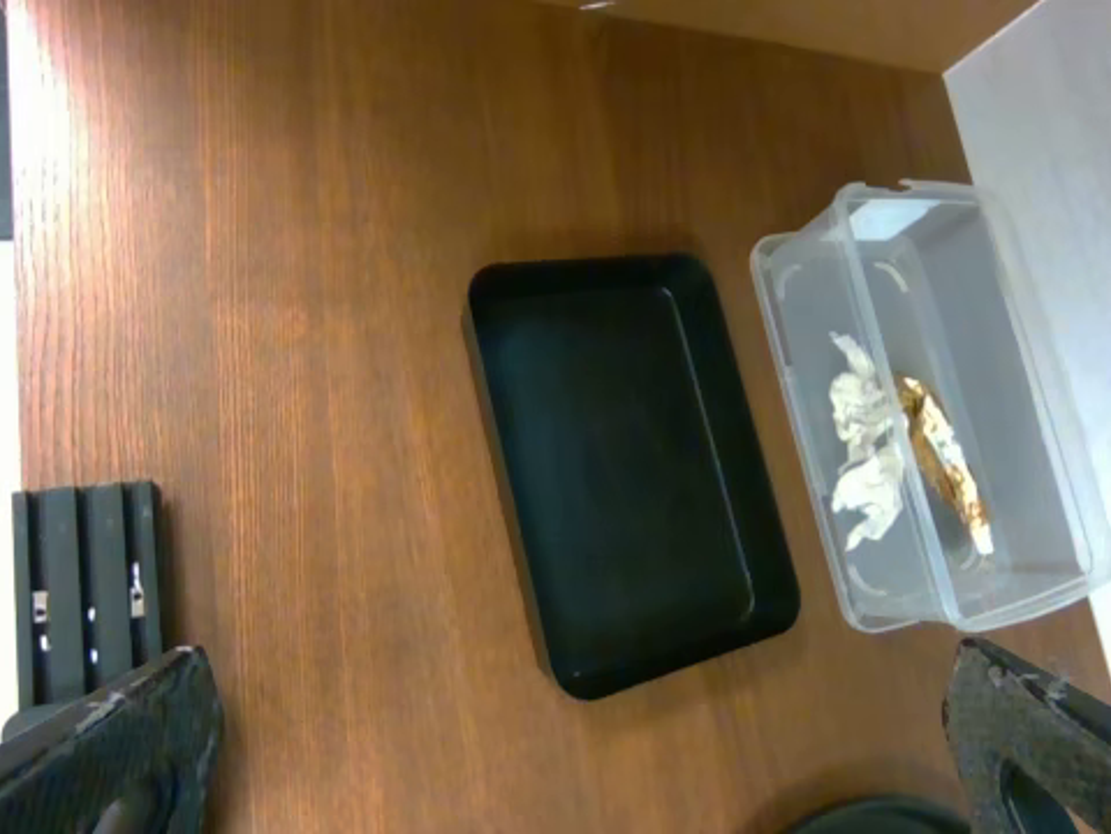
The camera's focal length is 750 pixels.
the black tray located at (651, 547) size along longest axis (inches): 11.0
